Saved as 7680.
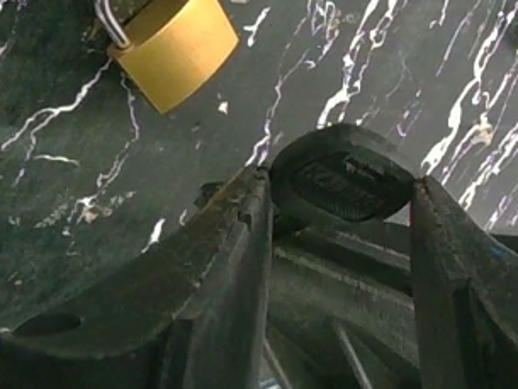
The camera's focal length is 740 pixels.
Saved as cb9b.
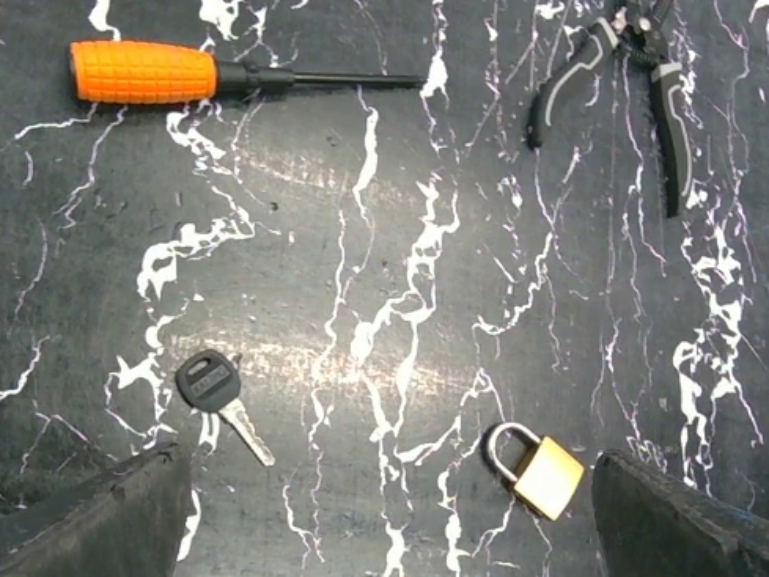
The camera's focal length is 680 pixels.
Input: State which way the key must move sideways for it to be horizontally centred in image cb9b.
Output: right
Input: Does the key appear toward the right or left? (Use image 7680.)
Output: right
